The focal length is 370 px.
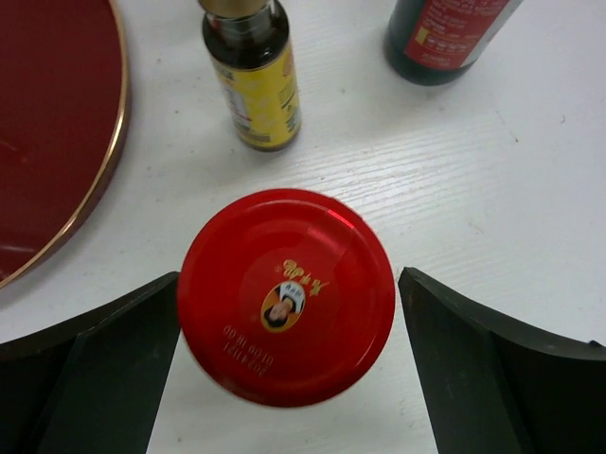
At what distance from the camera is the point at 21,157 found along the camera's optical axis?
0.25m

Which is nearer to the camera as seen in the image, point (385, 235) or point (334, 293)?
point (334, 293)

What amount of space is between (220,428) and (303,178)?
17.0 cm

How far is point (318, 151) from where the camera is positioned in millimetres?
254

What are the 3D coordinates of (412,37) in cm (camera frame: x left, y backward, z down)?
(-6.4, -21.9, -11.4)

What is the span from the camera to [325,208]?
11.4cm

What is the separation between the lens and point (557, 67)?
0.860ft

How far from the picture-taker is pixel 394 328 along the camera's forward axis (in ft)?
0.79

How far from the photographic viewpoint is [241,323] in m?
0.11

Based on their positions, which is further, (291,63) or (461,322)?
(291,63)

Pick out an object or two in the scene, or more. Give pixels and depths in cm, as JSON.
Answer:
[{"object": "red-lidded dark jar", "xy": [286, 296], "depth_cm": 11.1}, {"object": "amber bottle", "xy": [251, 79], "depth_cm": 16.2}]

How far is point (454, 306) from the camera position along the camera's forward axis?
0.10 metres

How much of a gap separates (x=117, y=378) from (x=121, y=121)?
184 millimetres

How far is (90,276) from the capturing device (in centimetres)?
24.4

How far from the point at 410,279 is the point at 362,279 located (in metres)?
0.03

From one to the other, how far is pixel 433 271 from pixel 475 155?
0.09m

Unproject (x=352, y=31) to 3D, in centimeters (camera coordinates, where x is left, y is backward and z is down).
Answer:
(-3.4, -26.5, -14.3)

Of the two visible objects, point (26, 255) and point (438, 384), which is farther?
point (26, 255)
